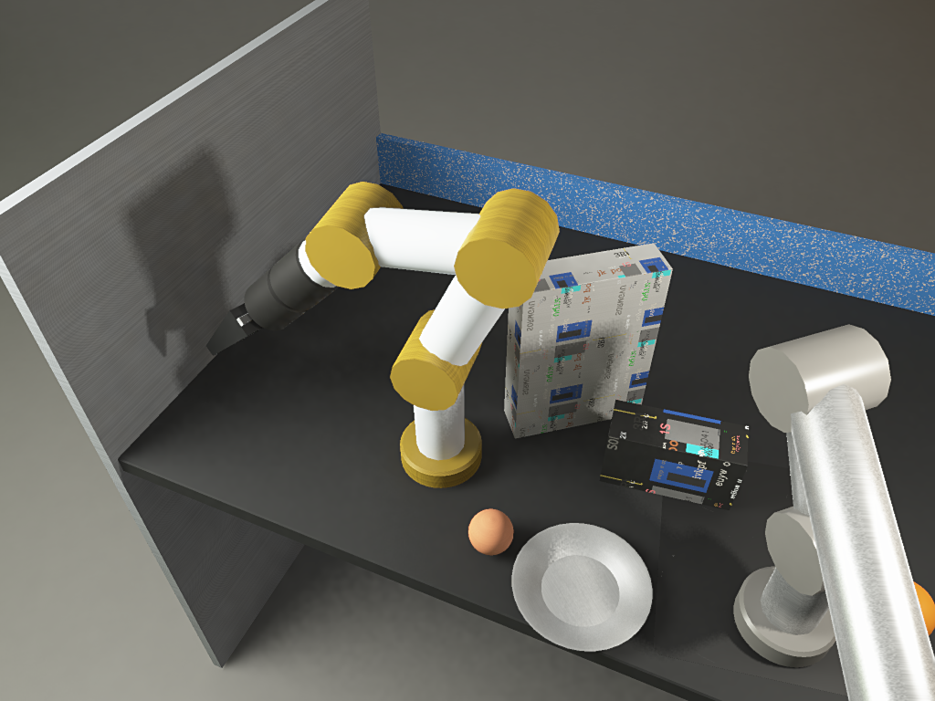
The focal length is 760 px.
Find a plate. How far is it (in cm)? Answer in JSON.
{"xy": [582, 587], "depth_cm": 93.4}
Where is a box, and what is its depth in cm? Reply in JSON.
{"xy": [675, 455], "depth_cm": 97.2}
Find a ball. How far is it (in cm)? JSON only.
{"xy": [490, 531], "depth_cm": 93.5}
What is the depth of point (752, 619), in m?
0.87
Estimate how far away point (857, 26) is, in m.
3.90
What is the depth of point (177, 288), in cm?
110.3
